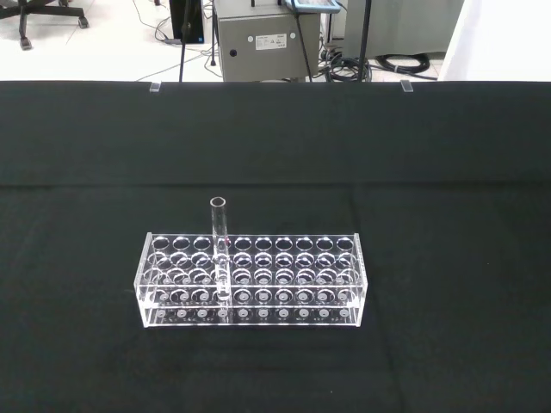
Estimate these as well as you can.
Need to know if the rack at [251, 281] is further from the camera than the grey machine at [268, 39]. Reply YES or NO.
NO
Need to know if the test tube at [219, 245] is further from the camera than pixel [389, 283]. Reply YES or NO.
NO
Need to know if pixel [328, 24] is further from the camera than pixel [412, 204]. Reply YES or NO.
YES
